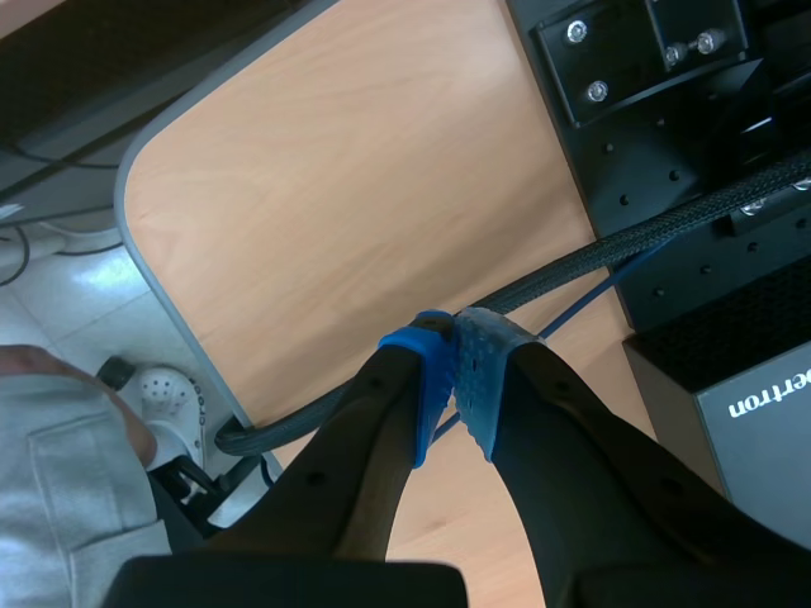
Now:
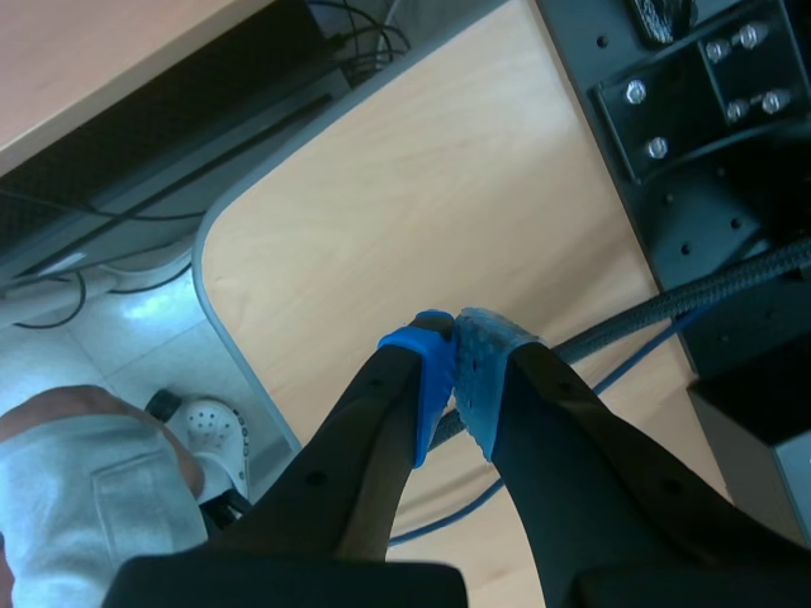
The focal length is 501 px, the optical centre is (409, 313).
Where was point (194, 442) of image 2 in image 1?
[148, 411]
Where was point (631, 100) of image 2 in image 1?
[572, 39]
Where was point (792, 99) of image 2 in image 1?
[726, 39]
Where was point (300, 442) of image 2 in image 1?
[233, 391]
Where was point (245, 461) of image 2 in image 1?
[201, 430]
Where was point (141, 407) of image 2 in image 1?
[92, 373]
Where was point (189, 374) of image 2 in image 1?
[143, 341]
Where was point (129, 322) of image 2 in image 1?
[79, 286]
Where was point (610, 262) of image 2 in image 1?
[549, 212]
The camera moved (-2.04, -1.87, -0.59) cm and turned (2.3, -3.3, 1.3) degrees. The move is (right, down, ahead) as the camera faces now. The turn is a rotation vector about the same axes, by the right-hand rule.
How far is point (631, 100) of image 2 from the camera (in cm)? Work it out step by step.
In image 1: (572, 39)
Lens distortion: small
Corrected for the turn = (572, 39) rotated by (-2.3, 3.3, -1.3) degrees = (595, 55)
Shift in y = 55 - 100 = -45 px
Pixels from centre = 55 - 313 = -258 px
Depth = (focal length * move down - pixels from centre * move ahead) / shift = (501 * (-1.87) - (-258) * (-0.59)) / (-45) = (-936.87 - 152.22) / (-45) = -1089.09 / (-45) = 24.2 cm
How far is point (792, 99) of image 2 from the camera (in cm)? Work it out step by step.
In image 1: (726, 39)
Lens distortion: small
Corrected for the turn = (726, 39) rotated by (-2.3, 3.3, -1.3) degrees = (754, 47)
Shift in y = 47 - 99 = -52 px
Pixels from centre = 47 - 313 = -266 px
Depth = (focal length * move down - pixels from centre * move ahead) / shift = (501 * (-1.87) - (-266) * (-0.59)) / (-52) = (-936.87 - 156.94) / (-52) = -1093.81 / (-52) = 21.0 cm
